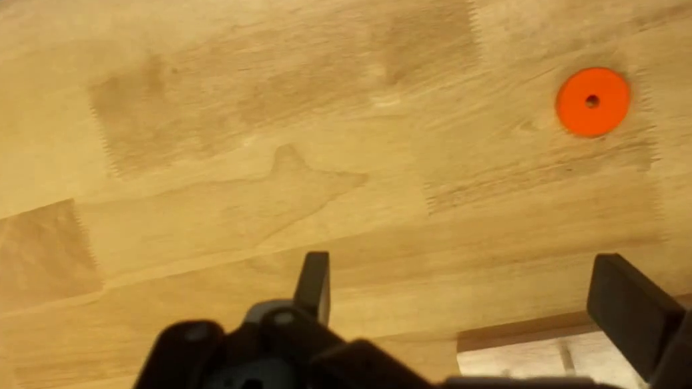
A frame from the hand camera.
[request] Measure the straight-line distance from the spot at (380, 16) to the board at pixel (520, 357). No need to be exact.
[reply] around 0.24 m
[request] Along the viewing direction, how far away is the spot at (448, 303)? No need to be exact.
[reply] around 0.33 m
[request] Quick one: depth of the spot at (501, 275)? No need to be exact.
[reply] around 0.31 m
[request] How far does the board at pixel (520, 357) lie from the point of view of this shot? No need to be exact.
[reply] around 0.31 m
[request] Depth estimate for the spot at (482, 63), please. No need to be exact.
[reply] around 0.29 m
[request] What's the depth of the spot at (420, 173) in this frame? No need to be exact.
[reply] around 0.31 m
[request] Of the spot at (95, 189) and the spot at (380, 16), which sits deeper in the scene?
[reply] the spot at (95, 189)
